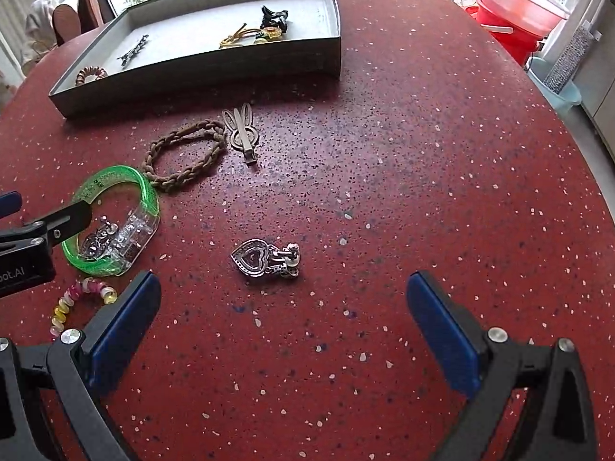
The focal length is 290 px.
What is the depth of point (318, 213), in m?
0.154
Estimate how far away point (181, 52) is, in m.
0.268
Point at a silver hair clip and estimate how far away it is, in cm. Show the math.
Position in the image: (260, 259)
Endpoints: (265, 241), (265, 275)
Size in pixels = 275 - 241 = 34 px
Actual size ≈ 1.7 cm
Depth = focal length · actual size / size in pixels = 290 · 1.7 / 34 = 14.5 cm
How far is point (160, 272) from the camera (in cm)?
14.7
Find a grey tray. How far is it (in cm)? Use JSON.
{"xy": [186, 23], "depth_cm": 31.2}
